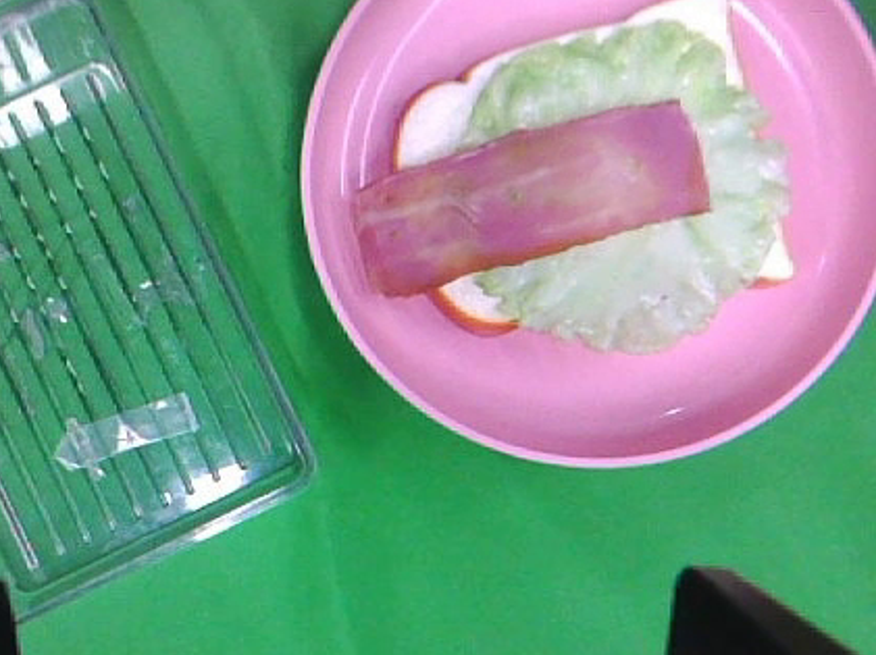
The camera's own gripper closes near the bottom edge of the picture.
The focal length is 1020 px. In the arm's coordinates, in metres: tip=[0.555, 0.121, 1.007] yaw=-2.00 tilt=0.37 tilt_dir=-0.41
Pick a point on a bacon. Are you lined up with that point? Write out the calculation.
Bacon: at (539, 192)
Going straight down, the gripper lands at: (326, 464)
Offset right in the image: about 0.072 m
Offset up in the image: about 0.099 m
Image right, in the arm's axes = (cos(yaw), sin(yaw)) = (cos(-2.00), sin(-2.00)) = (-0.416, -0.909)
Image up, in the arm's axes = (-sin(yaw), cos(yaw)) = (0.909, -0.416)
Move = offset right * image right + offset up * image up = 0.072 * (-0.416, -0.909) + 0.099 * (0.909, -0.416) = (0.060, -0.107) m
Target = tip + move = (0.555, 0.121) + (0.060, -0.107) = (0.615, 0.014) m
Length of the move = sqrt(0.060^2 + (-0.107)^2) = 0.123 m
Lined up (within 0.02 m)? 0.123 >= 0.02, so no
